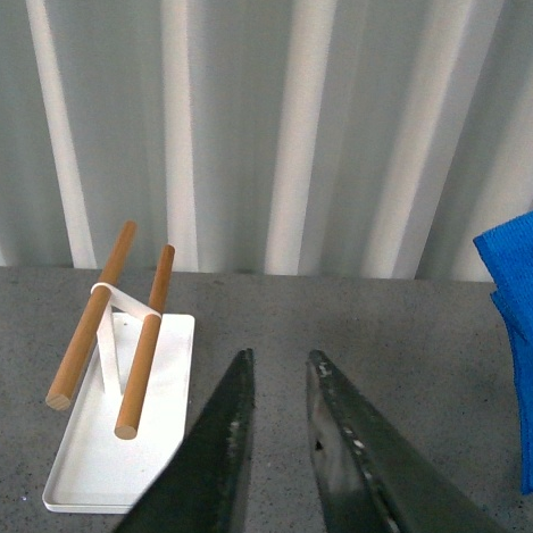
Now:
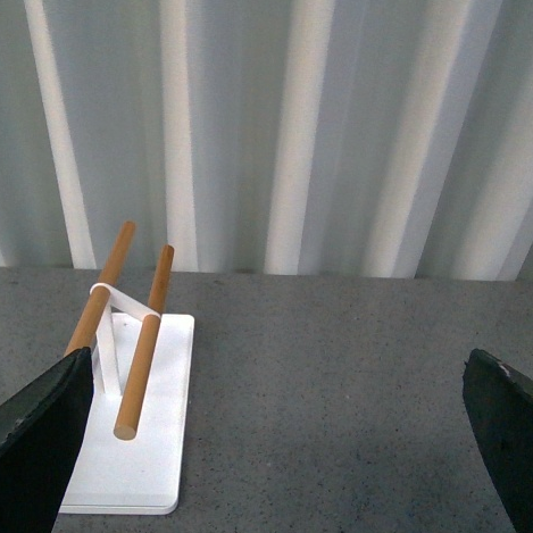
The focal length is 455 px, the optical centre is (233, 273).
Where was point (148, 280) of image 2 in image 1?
[148, 279]
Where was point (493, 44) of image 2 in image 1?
[494, 46]
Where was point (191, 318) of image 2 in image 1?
[191, 318]
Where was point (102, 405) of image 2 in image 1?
[103, 404]
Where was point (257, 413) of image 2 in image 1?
[257, 413]
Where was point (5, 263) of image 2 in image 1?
[5, 262]
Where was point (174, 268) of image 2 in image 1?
[175, 268]
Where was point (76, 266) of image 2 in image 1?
[77, 266]
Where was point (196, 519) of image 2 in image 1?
hidden
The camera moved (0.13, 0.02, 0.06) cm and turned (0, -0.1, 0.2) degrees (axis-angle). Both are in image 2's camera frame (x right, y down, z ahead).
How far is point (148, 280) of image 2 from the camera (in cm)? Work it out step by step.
Same point in image 1: (148, 279)
Lens distortion: small
Without the rotation = (148, 279) rotated by (0, 0.1, -0.2) degrees = (149, 279)
Disparity in x = 149 - 148 = 1 px, too small to triangulate
Depth ≈ 66.2 cm
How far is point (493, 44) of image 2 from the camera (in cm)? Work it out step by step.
Same point in image 1: (494, 46)
Lens distortion: small
Without the rotation = (494, 46) rotated by (0, 0.1, -0.2) degrees = (494, 45)
Disparity in x = 494 - 493 = 1 px, too small to triangulate
Depth ≈ 53.8 cm
